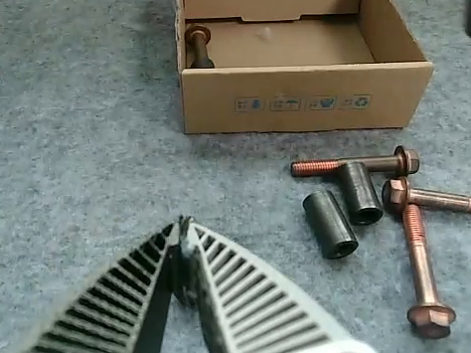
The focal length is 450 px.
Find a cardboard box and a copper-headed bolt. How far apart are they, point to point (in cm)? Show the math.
Cardboard box: pixel (313, 51), depth ≈ 36.1 cm
Copper-headed bolt: pixel (401, 163), depth ≈ 26.9 cm
Gap in the image plane ≈ 9.5 cm
Depth gap = 36.1 - 26.9 = 9.2 cm
Distance = √(gap in the image plane² + depth gap²) = √(9.5² + 9.2²) = 13.2 cm
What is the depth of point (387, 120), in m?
0.297
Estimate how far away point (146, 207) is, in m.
0.260
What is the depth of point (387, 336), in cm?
21.2
